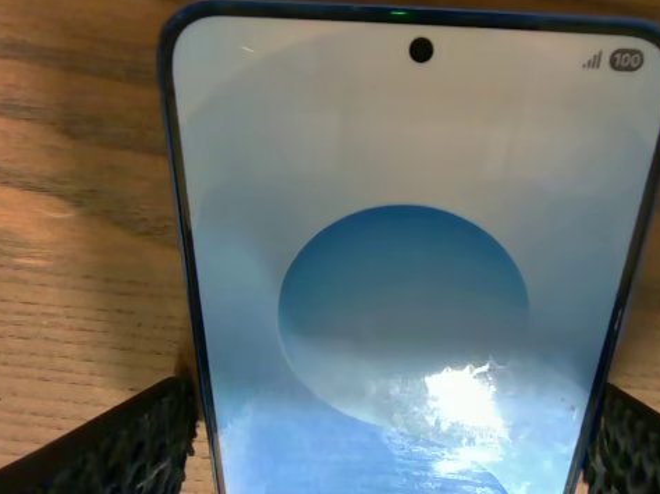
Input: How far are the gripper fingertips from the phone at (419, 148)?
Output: The gap between the jaw tips and the phone at (419, 148) is about 5.6cm.
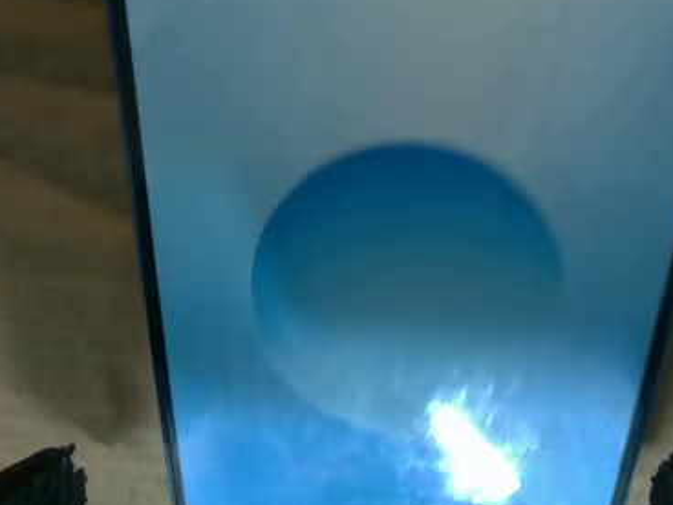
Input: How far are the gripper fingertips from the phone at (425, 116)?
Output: The gap between the jaw tips and the phone at (425, 116) is about 5.8cm.
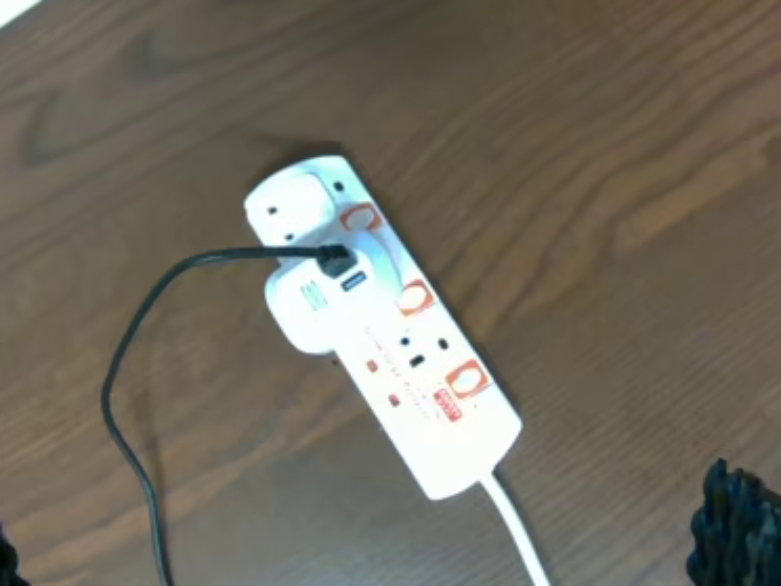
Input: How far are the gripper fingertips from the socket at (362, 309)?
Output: The gap between the jaw tips and the socket at (362, 309) is about 26.0cm.
